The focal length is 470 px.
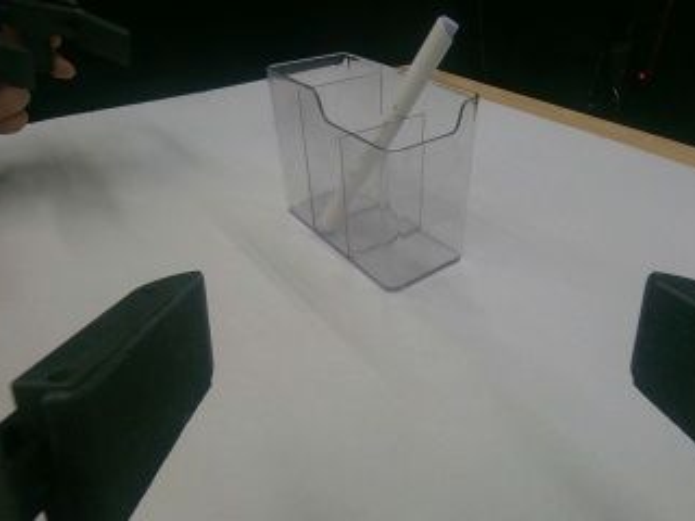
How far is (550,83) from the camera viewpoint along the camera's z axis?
1488 millimetres

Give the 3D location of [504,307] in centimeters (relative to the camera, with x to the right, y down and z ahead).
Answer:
(8.7, 2.6, 25.7)

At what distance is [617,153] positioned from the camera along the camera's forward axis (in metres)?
0.410

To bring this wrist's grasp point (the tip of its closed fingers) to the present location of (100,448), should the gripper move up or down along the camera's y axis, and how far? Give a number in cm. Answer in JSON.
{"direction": "down", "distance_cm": 1.7}

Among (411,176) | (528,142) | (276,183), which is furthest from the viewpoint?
(528,142)

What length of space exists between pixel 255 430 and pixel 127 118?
0.456 m

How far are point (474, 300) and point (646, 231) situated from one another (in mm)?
146

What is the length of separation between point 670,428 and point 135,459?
8.29 inches

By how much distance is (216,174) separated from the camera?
0.410 metres

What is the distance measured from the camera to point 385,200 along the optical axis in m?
0.233

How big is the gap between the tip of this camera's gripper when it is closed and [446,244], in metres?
0.172

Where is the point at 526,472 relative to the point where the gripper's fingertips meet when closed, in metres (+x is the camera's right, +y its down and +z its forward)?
(0.055, 0.076, 0.067)

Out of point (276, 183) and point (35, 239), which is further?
point (276, 183)

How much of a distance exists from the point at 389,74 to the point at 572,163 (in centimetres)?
20.3

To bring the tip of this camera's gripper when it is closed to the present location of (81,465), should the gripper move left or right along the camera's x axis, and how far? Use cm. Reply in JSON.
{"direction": "left", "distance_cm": 4.6}

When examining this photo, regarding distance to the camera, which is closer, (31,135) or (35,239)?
(35,239)

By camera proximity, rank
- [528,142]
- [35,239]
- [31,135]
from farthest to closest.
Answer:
[31,135] > [528,142] > [35,239]

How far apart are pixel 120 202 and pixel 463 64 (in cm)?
142.7

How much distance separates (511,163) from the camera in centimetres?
40.4

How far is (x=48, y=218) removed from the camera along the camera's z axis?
0.357 metres

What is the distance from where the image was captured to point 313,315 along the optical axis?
0.850ft

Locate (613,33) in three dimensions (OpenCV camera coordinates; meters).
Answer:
(1.086, -0.926, 1.858)

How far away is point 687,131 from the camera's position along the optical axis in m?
1.751

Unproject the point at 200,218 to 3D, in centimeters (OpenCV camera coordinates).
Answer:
(-10.7, -3.1, 35.1)

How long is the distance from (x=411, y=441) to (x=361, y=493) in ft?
0.098

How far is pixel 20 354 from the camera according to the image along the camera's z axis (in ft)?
0.797

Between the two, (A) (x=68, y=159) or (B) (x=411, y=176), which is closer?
(B) (x=411, y=176)
